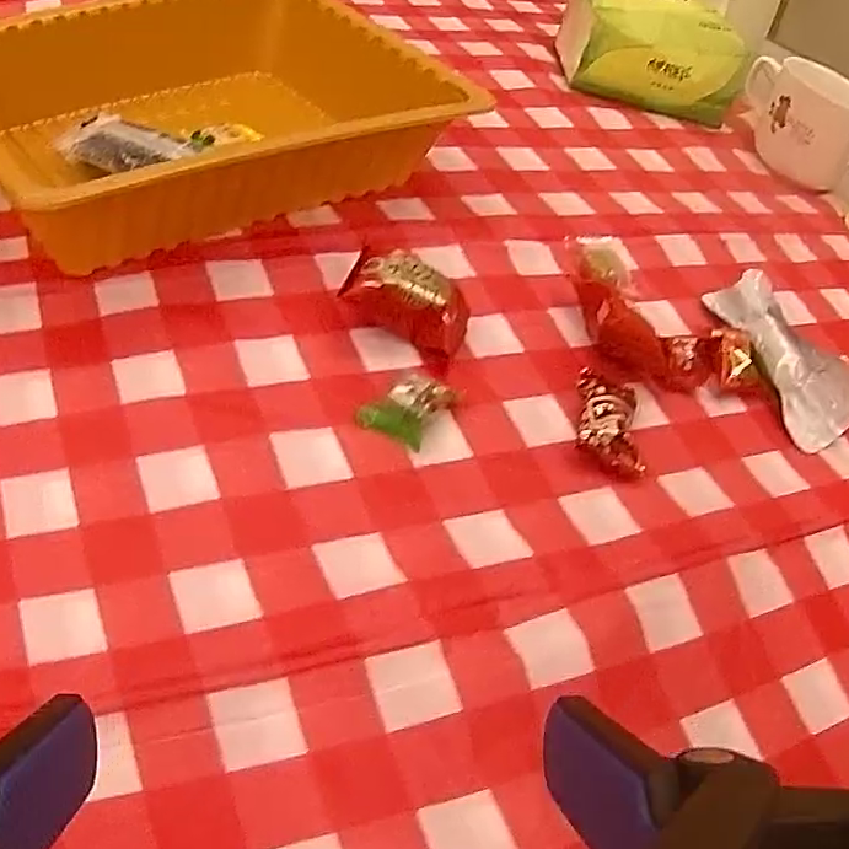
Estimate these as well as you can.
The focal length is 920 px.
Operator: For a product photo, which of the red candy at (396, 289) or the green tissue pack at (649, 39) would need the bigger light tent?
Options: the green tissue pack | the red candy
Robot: the green tissue pack
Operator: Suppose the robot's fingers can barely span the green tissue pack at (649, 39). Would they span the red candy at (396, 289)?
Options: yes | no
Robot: yes
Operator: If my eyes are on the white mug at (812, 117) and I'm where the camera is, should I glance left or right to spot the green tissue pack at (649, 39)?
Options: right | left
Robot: left
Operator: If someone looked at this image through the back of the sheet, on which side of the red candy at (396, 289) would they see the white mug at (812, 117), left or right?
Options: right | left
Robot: left
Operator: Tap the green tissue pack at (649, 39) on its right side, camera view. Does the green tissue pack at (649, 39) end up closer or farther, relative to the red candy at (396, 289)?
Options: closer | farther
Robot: closer
